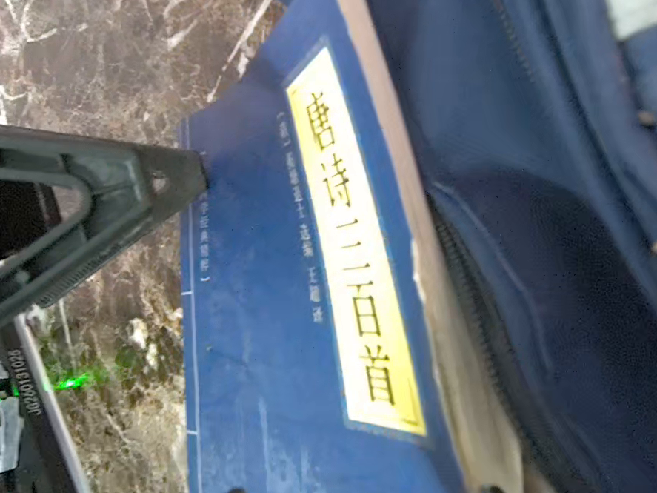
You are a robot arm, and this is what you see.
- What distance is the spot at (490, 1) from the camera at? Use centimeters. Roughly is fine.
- 10 cm
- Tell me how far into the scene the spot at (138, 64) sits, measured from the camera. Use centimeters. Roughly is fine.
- 25 cm
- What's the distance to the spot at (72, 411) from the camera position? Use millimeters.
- 277 mm
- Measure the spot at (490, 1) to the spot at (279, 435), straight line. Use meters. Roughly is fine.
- 0.13 m
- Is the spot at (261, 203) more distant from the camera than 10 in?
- No
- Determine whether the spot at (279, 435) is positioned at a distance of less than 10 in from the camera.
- Yes
